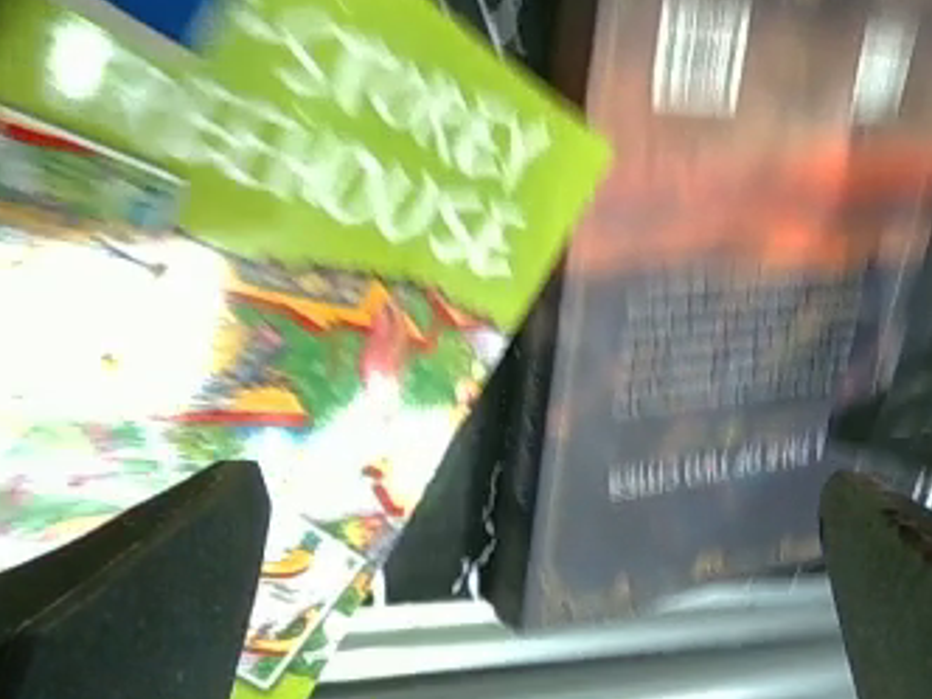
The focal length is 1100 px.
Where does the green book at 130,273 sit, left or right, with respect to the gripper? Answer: Left.
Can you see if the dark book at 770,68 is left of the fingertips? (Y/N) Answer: N.
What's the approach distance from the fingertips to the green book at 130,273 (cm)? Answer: Roughly 6.6 cm.
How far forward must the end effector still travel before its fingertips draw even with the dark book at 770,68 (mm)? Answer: Roughly 174 mm.
